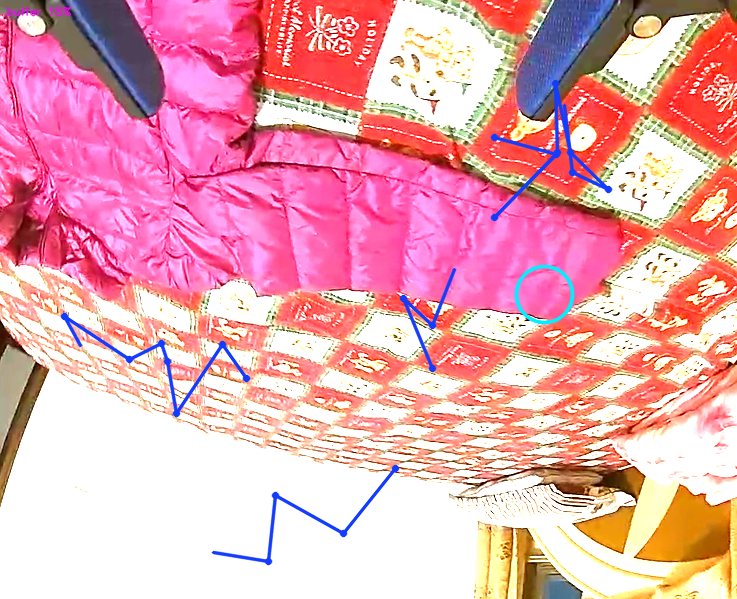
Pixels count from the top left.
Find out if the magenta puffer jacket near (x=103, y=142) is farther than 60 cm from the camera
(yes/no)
No

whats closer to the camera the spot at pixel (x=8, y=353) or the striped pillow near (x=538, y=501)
The striped pillow near (x=538, y=501) is closer to the camera.

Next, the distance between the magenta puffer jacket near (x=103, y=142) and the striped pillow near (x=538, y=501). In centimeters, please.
About 125.5 cm apart.

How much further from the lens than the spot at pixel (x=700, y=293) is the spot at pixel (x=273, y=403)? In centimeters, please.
By about 42.6 cm.

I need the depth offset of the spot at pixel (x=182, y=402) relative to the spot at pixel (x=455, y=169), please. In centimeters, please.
Something like 68.3 cm.

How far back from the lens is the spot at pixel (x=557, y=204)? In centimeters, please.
Estimated at 28.4 cm.

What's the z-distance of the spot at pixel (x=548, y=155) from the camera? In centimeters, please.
About 25.4 cm from the camera.

